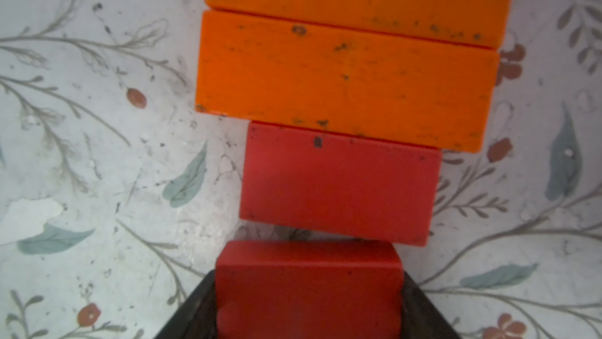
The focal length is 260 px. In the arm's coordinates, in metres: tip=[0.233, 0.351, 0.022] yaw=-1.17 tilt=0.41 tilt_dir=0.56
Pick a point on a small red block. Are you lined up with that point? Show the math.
Small red block: at (307, 296)
Going straight down, the gripper lands at: (309, 286)
Gap right in the picture: about 0.000 m
Gap up in the picture: about 0.004 m
Picture right, in the arm's axes = (cos(yaw), sin(yaw)) = (cos(-1.17), sin(-1.17)) = (0.390, -0.921)
Picture up, in the arm's axes = (-sin(yaw), cos(yaw)) = (0.921, 0.390)
Move = gap right * picture right + gap up * picture up = 0.000 * (0.390, -0.921) + 0.004 * (0.921, 0.390) = (0.004, 0.002) m
New position = tip + move = (0.233, 0.351) + (0.004, 0.002) = (0.237, 0.353) m
Length of the move = sqrt(0.004^2 + 0.002^2) = 0.004 m
Lined up (within 0.02 m)? 0.004 < 0.02, so yes
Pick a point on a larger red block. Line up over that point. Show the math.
Larger red block: at (338, 185)
Going straight down, the gripper lands at: (309, 286)
Gap right in the picture: about 0.010 m
Gap up in the picture: about 0.038 m
Picture right, in the arm's axes = (cos(yaw), sin(yaw)) = (cos(-1.17), sin(-1.17)) = (0.390, -0.921)
Picture up, in the arm's axes = (-sin(yaw), cos(yaw)) = (0.921, 0.390)
Move = gap right * picture right + gap up * picture up = 0.010 * (0.390, -0.921) + 0.038 * (0.921, 0.390) = (0.039, 0.006) m
New position = tip + move = (0.233, 0.351) + (0.039, 0.006) = (0.272, 0.357) m
Length of the move = sqrt(0.039^2 + 0.006^2) = 0.039 m
Lined up already (within 0.02 m)? 0.039 >= 0.02, so no
